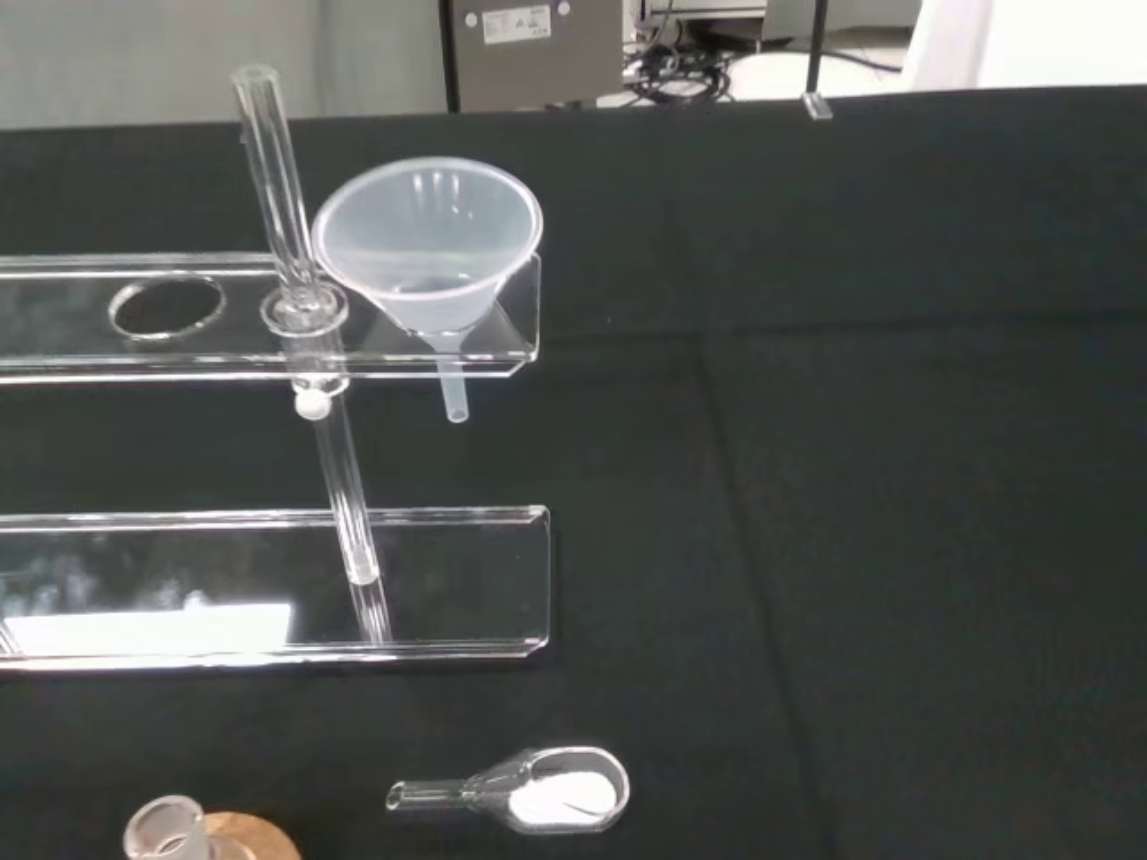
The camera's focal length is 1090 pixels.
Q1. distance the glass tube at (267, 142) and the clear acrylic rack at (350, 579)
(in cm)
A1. Approx. 25.1 cm.

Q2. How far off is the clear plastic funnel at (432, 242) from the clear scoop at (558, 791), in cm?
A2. Approx. 24.6 cm.

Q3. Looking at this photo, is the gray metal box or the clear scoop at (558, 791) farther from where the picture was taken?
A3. The gray metal box.

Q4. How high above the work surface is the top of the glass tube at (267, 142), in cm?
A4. Approx. 28.2 cm.

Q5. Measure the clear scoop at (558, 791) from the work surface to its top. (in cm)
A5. Approx. 1.5 cm.

